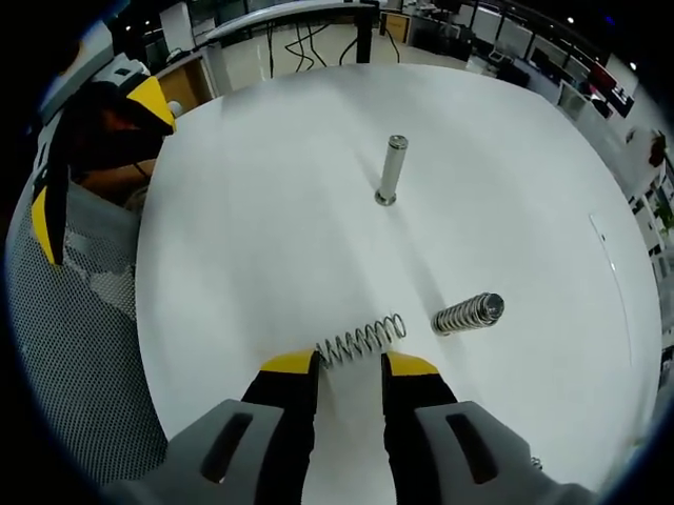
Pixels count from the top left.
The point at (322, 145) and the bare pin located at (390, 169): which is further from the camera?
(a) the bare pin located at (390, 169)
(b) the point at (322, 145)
(b) the point at (322, 145)

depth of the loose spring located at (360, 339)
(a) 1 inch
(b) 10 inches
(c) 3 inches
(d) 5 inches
(d) 5 inches

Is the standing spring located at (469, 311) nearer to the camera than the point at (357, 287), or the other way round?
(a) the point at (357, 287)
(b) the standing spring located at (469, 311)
(b) the standing spring located at (469, 311)

